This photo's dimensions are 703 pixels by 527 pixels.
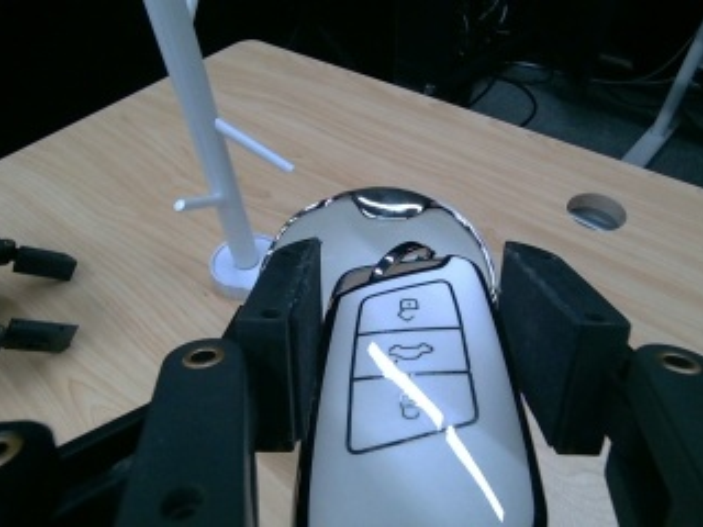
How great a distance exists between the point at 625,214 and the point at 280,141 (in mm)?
345

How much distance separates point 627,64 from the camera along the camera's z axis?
1.82 metres

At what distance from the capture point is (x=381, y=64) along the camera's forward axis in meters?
1.57

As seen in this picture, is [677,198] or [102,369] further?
[677,198]

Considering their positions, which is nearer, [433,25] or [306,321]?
[306,321]

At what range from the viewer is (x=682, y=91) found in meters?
1.41

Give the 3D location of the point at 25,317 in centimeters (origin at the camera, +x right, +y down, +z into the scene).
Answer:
(-25.2, 4.2, 37.9)

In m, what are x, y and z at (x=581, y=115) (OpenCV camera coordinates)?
(0.831, -0.537, 1.684)

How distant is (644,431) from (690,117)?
205.0 cm

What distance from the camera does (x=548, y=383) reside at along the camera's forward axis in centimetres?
8.1

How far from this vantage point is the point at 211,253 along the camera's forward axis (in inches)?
16.12

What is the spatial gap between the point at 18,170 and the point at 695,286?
25.34 inches

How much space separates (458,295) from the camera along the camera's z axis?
106mm

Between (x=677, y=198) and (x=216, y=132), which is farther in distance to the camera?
(x=677, y=198)

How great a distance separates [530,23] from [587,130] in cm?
50.9

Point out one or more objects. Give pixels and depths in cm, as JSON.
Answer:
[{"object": "white car key fob", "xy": [414, 385], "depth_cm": 8.8}, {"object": "stand", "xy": [196, 121], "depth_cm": 28.4}]

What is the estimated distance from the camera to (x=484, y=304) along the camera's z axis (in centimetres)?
10.4

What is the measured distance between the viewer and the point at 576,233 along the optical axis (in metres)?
0.39
